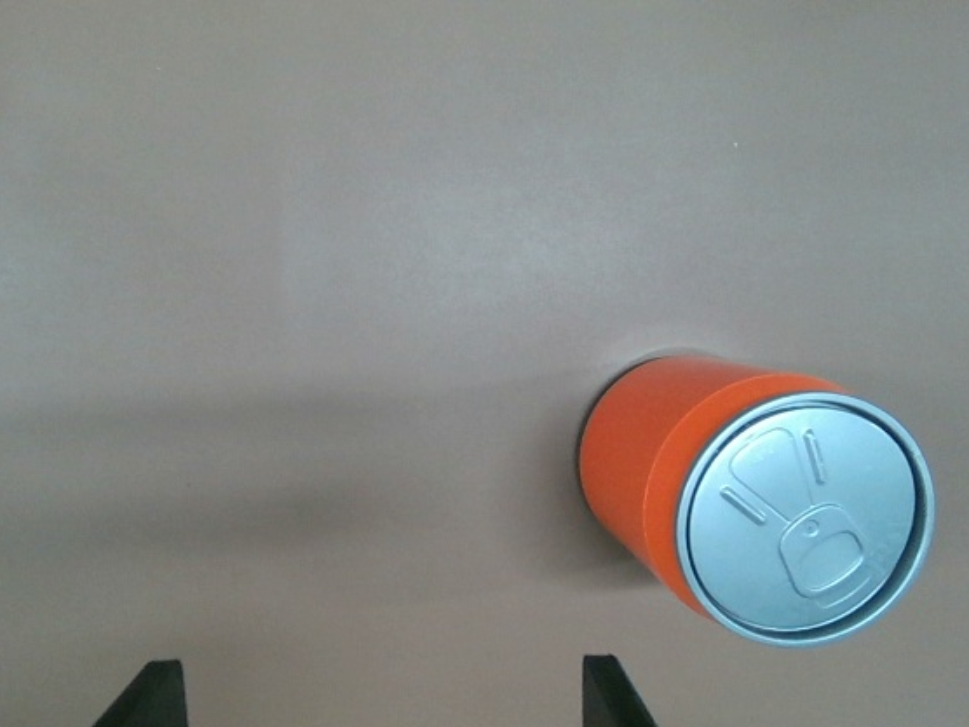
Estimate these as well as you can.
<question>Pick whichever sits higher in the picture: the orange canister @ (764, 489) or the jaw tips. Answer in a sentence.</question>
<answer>The orange canister @ (764, 489) is higher in the picture.</answer>
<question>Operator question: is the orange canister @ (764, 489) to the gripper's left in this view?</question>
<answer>No.</answer>
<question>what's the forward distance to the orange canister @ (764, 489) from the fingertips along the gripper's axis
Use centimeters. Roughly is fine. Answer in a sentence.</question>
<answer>The forward distance from the fingertips along the gripper's axis to the orange canister @ (764, 489) is 25 centimeters.</answer>
